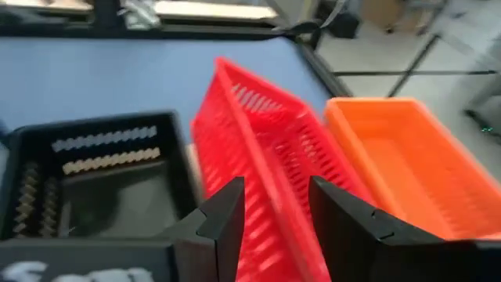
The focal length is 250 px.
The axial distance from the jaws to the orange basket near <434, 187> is 0.130 m.
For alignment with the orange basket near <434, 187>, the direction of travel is right.
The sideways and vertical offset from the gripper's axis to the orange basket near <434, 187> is 0.177 m to the right and 0.078 m down.
